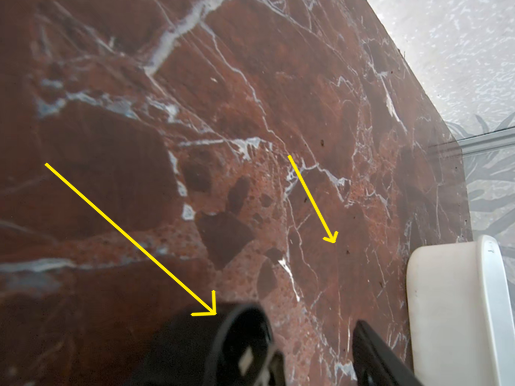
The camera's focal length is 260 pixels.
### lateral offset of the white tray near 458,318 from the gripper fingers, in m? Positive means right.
0.159

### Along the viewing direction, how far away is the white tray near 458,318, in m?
0.212

